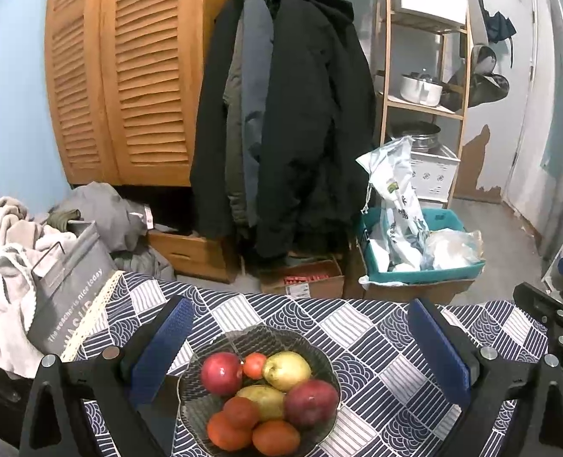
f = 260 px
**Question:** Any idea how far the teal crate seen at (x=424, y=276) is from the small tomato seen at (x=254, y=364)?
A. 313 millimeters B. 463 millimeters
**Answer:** B

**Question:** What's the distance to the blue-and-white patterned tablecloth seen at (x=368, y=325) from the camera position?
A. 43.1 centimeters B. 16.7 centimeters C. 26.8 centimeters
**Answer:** A

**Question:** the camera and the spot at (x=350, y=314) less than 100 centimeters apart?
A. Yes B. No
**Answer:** A

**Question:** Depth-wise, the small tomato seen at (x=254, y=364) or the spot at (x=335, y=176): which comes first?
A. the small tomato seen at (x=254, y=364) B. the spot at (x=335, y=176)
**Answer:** A

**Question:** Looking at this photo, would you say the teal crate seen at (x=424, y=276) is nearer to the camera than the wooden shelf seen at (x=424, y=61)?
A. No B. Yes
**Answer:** B

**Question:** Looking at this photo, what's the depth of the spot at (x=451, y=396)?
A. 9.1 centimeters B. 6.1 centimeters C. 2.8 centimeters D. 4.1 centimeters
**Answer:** B

